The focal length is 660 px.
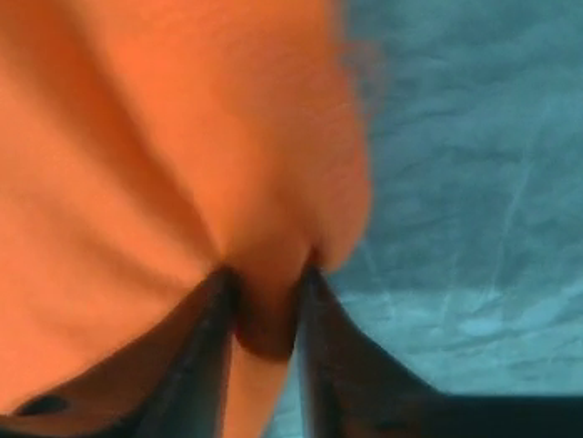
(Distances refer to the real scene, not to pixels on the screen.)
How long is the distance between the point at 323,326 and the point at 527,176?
5.7 cm

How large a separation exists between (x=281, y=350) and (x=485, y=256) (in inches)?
2.10

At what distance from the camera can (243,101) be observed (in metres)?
0.126

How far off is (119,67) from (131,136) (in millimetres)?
14

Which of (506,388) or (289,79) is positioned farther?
(506,388)

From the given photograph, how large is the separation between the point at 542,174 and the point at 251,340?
0.250 feet

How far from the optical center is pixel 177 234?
5.65 inches

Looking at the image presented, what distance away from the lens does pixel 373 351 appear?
3.79 inches

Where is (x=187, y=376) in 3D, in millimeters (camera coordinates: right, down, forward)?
(-14, 21, 87)

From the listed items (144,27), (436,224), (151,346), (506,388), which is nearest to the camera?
(151,346)

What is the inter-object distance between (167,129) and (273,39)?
0.029 m

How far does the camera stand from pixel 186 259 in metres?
0.147

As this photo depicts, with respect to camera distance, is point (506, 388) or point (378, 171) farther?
point (506, 388)

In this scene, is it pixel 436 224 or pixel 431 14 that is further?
pixel 436 224

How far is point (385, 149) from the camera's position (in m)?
0.133

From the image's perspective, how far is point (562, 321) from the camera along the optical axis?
15.6 centimetres

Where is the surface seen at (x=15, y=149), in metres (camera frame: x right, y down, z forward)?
(-0.057, -0.014, 0.136)

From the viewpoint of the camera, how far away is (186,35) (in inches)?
4.75

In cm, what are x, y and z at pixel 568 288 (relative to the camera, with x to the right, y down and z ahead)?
(6.3, 1.6, 15.0)

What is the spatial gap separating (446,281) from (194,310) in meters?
0.063

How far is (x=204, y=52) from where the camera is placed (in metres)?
0.122

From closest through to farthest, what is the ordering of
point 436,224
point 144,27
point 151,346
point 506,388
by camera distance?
point 151,346, point 144,27, point 436,224, point 506,388

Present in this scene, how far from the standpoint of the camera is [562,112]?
12.6 cm
